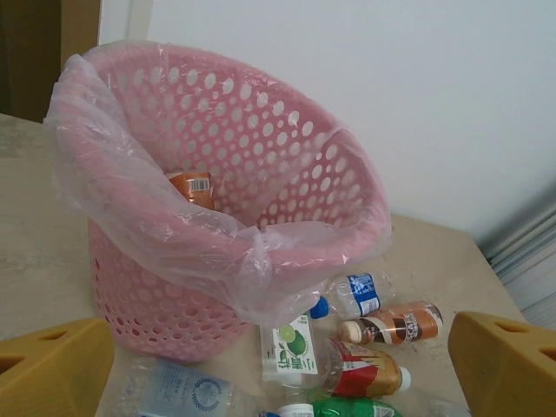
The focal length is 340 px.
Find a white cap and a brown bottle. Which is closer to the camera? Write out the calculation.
White cap: at (406, 377), depth: about 43.8 cm
Brown bottle: at (412, 321), depth: about 49.4 cm
Depths: 43.8 < 49.4
Closer: white cap
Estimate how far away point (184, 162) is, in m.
0.43
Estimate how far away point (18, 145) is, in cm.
48.7
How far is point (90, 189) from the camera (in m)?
0.19
